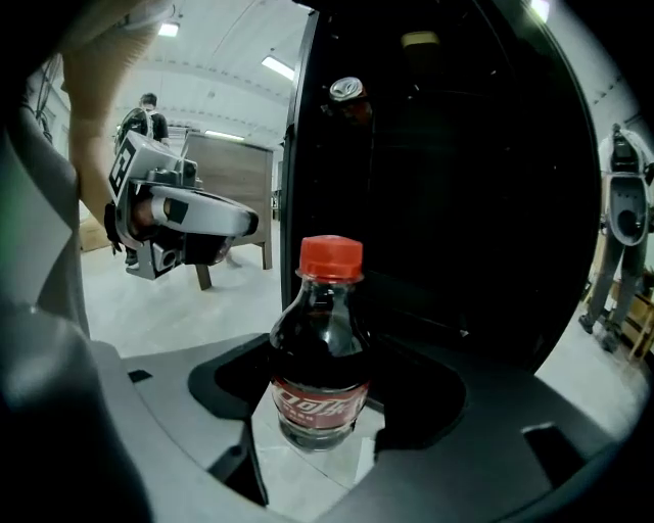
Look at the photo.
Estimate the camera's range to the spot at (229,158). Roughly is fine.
~0.62 m
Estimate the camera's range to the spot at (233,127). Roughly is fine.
~3.32 m
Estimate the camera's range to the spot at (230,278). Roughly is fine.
~0.83 m
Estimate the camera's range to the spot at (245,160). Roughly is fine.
~0.69 m
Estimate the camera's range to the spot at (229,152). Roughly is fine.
~0.61 m
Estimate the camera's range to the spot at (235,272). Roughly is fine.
~0.91 m
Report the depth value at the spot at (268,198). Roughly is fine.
~0.88 m
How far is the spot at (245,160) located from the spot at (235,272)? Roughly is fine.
~0.67 m
